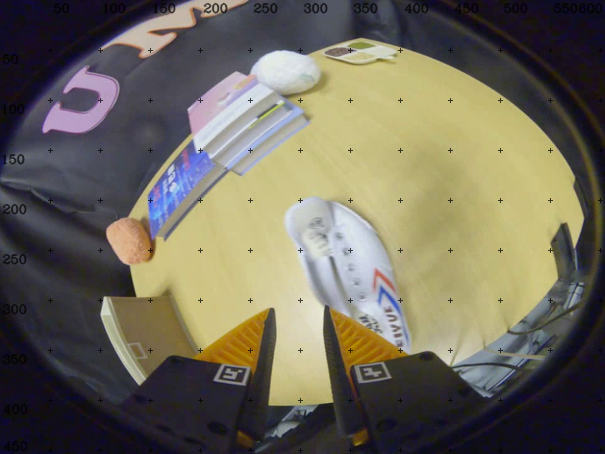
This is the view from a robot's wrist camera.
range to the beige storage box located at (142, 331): 25.1 cm
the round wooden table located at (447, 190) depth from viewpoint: 22.0 cm
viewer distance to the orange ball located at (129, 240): 39.8 cm
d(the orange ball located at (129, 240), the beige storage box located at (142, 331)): 28.0 cm
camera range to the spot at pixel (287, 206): 31.1 cm
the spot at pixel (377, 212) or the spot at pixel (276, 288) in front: the spot at pixel (377, 212)
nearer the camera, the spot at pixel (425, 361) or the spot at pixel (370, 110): the spot at pixel (425, 361)
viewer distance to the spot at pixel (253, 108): 26.7 cm
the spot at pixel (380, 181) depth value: 26.0 cm
